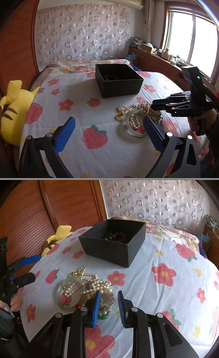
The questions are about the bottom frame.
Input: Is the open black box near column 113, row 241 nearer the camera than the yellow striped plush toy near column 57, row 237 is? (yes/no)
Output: yes
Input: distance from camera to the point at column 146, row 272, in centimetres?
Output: I'd say 15.3 cm.
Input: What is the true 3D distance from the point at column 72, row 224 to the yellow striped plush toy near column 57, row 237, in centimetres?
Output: Best guess: 36.3 cm.
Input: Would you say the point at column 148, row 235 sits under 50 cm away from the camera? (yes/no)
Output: yes
